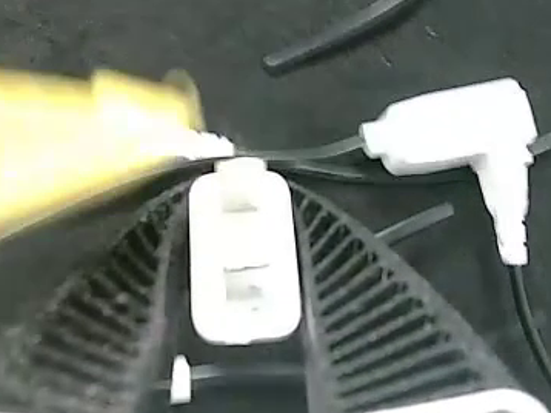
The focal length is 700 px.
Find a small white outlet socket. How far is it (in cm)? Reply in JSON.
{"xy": [243, 264], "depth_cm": 11.3}
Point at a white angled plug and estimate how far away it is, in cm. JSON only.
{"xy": [464, 133], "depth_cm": 23.9}
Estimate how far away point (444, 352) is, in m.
0.090
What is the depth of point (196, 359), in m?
0.231
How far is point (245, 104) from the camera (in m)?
0.257
